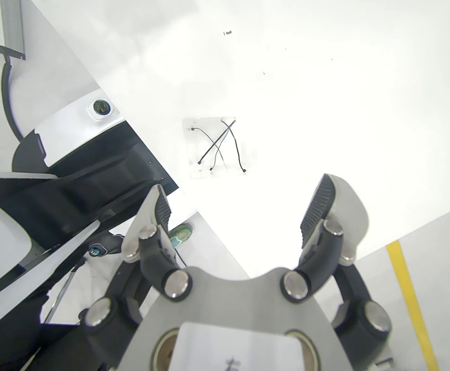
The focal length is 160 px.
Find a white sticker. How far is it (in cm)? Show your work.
Pixel: (202, 347)
Endpoints: (175, 346), (301, 346)
Apparent size = 301 − 175 = 126 px
True size ≈ 3.5 cm
Depth = focal length × true size / apparent size = 160 × 3.5 / 126 = 4.4 cm
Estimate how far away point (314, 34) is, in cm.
24.3
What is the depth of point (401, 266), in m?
1.258
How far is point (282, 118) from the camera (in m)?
0.272
